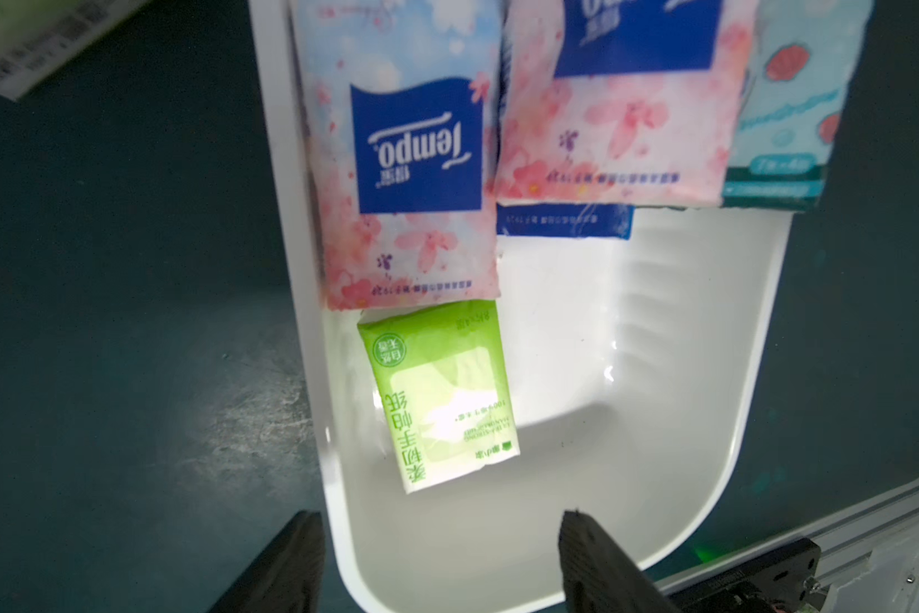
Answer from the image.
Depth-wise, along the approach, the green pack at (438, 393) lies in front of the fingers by 52 millimeters.
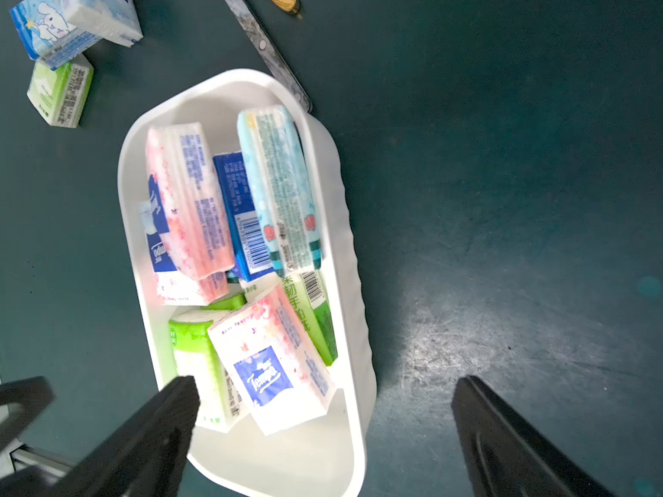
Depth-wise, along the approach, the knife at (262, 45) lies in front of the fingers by 188 millimeters.
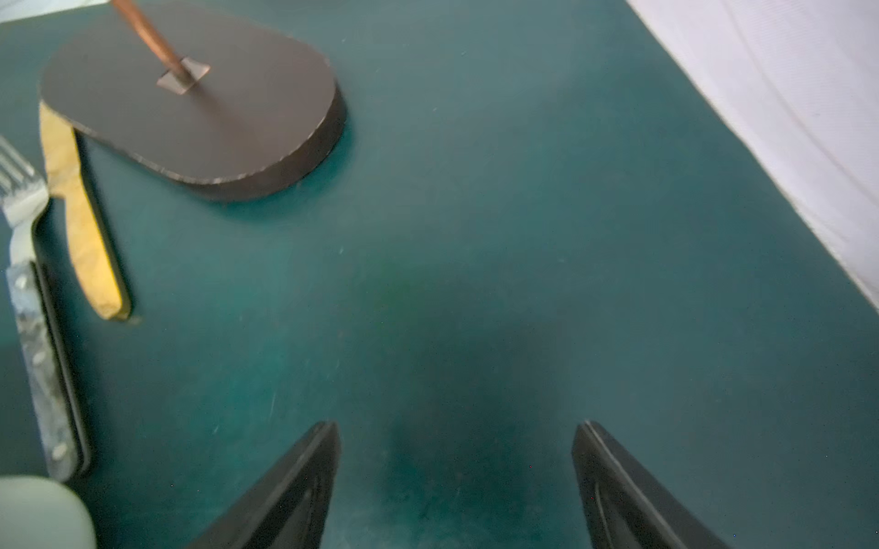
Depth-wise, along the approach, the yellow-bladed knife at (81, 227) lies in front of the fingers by 108 millimeters.
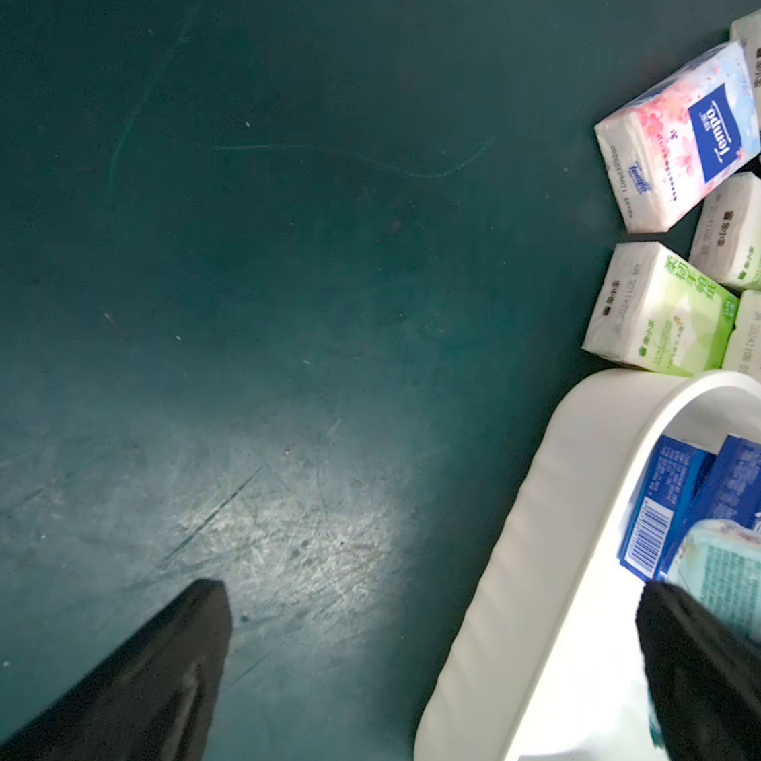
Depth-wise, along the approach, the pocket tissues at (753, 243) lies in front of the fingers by 165 millimeters.
